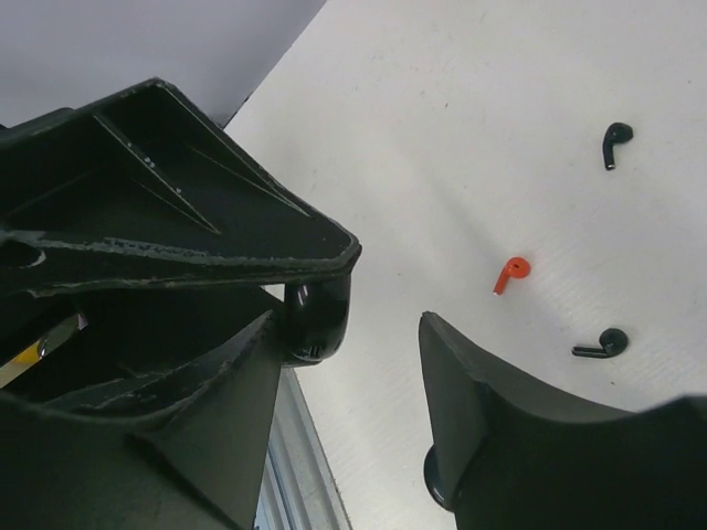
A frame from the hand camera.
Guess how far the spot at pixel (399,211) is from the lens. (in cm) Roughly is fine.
40 centimeters
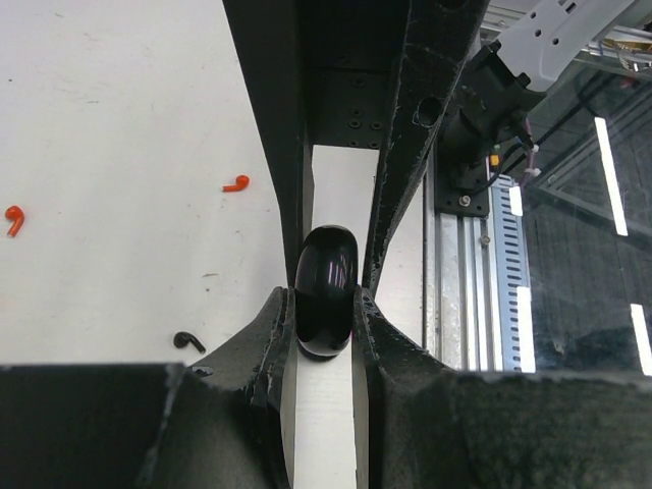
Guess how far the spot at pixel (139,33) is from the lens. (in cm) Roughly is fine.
53 centimeters
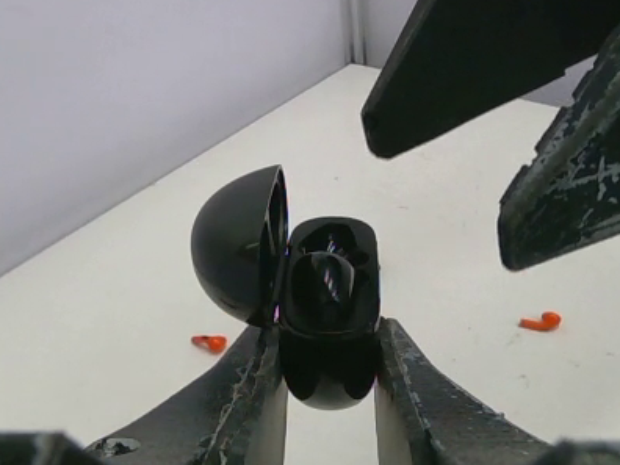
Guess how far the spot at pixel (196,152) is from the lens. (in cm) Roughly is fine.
81 centimeters
